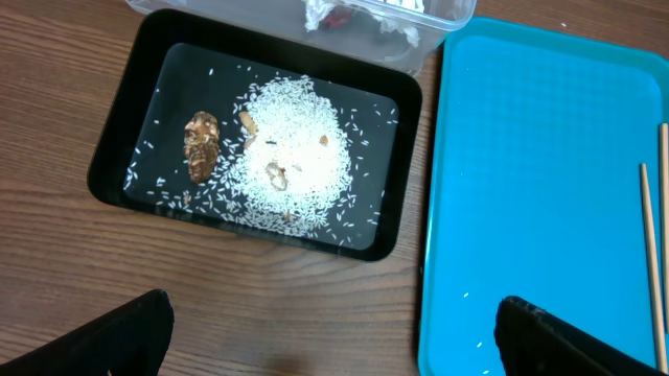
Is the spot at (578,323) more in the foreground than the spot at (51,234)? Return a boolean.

False

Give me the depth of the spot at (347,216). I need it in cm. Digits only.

34.0

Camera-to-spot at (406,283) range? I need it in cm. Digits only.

34.1

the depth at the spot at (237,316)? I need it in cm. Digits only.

31.6

